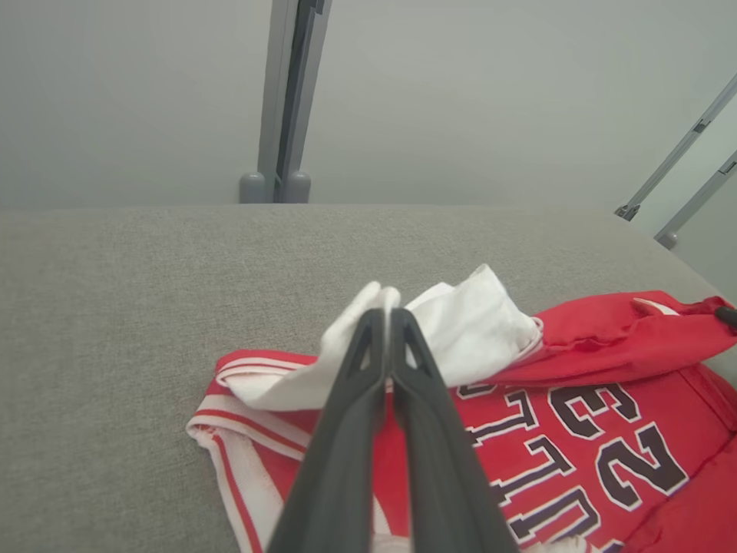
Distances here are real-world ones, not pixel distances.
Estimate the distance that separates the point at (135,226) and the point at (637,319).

15.9 inches

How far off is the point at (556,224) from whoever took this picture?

19.7 inches

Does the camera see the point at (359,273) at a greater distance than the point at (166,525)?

Yes

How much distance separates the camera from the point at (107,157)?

20.5 inches

